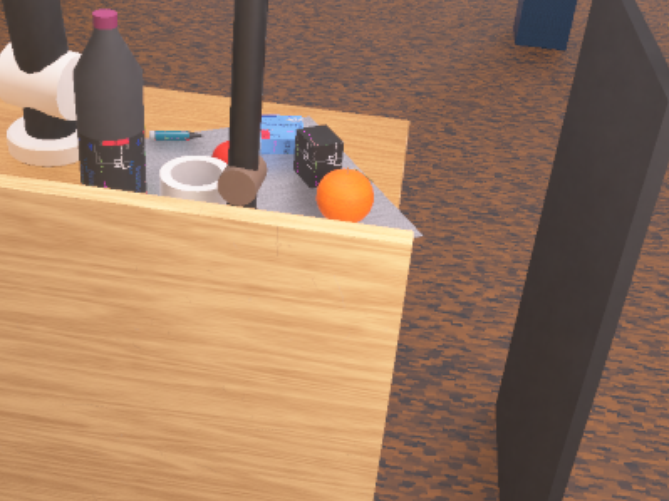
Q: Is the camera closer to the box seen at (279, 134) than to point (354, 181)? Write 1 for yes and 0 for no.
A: 0
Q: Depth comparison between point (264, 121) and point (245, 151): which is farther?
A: Point (264, 121)
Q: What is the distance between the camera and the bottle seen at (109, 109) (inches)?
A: Around 44.1 in
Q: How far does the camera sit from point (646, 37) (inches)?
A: Around 44.7 in
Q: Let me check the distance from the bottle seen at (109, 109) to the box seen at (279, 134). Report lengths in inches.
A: Around 15.7 in
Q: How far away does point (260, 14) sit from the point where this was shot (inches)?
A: Around 41.8 in
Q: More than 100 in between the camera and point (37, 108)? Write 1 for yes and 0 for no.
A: 0
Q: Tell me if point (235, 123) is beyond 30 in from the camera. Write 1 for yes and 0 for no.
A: 1
